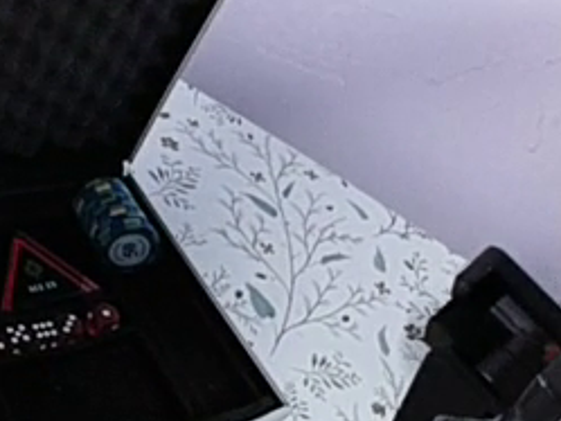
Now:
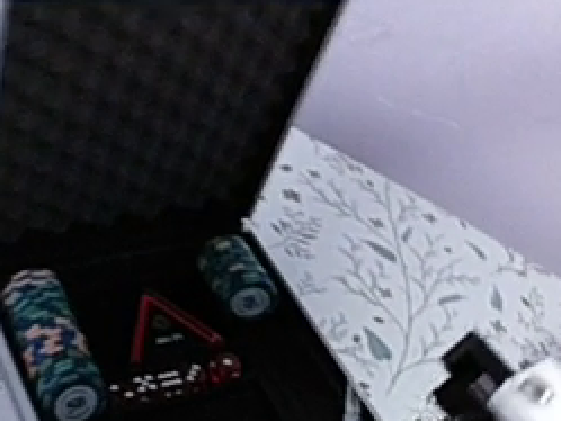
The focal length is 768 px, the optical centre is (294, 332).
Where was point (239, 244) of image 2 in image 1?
[120, 187]
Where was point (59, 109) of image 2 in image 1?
out of view
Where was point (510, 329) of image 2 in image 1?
[394, 292]
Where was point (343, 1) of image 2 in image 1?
out of view
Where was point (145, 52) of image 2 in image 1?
out of view
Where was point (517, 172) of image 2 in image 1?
[401, 134]
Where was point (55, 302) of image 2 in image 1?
out of view
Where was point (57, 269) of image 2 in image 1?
out of view
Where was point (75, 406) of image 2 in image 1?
out of view
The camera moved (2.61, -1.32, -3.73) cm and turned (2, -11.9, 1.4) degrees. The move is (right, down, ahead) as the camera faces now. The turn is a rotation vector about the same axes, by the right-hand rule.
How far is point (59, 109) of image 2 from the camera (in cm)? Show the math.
In image 1: out of view, so can't triangulate
Depth by eye ≈ 39.8 cm
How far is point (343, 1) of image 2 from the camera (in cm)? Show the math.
In image 1: out of view, so can't triangulate
Depth by eye ≈ 41.8 cm
